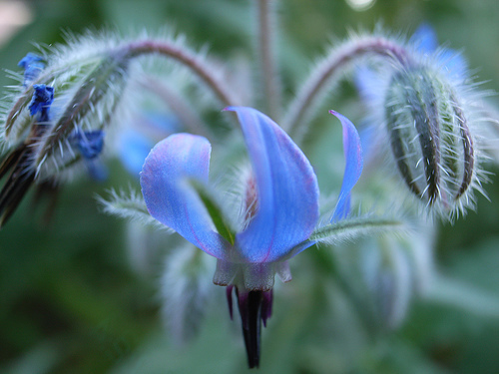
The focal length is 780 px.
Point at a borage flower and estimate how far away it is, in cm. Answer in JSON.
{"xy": [262, 208], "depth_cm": 5.9}
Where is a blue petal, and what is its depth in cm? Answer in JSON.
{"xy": [275, 190], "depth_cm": 5.9}
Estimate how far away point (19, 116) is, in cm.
7.0
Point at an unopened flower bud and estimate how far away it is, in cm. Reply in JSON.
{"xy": [429, 138], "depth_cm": 6.9}
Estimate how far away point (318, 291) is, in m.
0.10
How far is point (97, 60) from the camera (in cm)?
7.6
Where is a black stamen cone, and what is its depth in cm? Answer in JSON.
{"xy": [252, 319], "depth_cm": 6.9}
